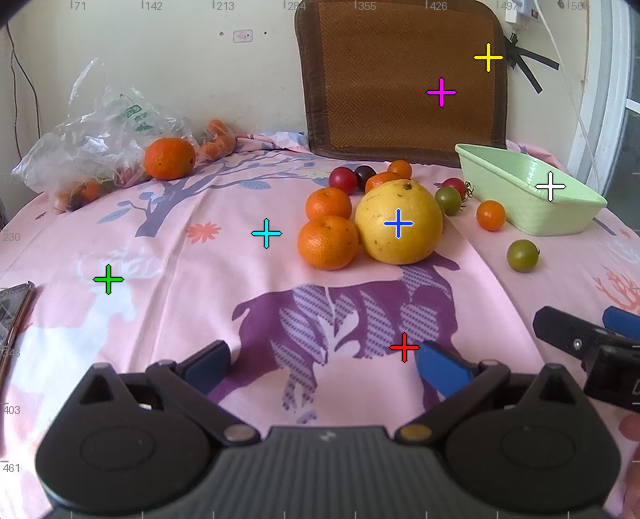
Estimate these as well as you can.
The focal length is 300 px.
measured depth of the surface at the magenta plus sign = 43.0 cm
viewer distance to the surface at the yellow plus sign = 37.8 cm
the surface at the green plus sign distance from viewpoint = 19.0 cm
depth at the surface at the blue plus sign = 18.5 cm
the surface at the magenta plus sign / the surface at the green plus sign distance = 55.2 cm
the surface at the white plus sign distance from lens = 33.0 cm
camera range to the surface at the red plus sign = 15.7 cm
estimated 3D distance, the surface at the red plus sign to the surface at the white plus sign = 37.0 cm
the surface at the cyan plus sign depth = 23.9 cm
